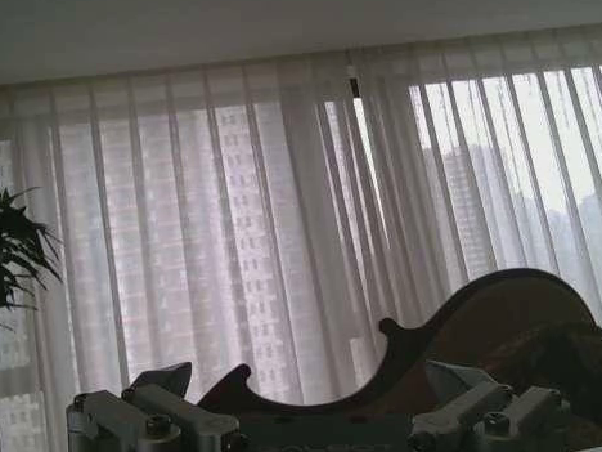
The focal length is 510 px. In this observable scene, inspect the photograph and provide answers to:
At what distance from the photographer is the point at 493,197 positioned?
2.65 metres

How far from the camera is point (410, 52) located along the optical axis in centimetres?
276.8

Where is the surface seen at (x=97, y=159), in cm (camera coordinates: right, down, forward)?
(-97.9, -32.2, 240.2)

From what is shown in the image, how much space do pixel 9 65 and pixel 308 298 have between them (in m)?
1.65

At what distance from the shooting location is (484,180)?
8.738 ft

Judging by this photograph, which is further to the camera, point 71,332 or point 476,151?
point 476,151

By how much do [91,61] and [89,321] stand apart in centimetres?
115.8

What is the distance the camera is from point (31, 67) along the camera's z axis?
2.17 metres

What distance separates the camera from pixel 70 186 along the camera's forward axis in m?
2.37

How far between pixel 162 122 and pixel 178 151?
0.540ft

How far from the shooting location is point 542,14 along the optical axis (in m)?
2.47

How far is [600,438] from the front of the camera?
1354mm

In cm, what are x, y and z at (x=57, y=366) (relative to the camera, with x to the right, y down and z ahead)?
(-110.3, 63.3, 220.3)

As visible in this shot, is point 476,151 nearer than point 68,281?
No

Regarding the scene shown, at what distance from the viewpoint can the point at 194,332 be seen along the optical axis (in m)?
2.29

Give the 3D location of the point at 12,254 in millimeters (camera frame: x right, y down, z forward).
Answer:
(-1060, 103, 1801)

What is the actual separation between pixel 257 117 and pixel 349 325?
44.03 inches

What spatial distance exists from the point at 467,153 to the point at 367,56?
2.423 ft

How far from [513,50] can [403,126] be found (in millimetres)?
787

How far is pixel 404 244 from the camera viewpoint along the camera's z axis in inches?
99.66
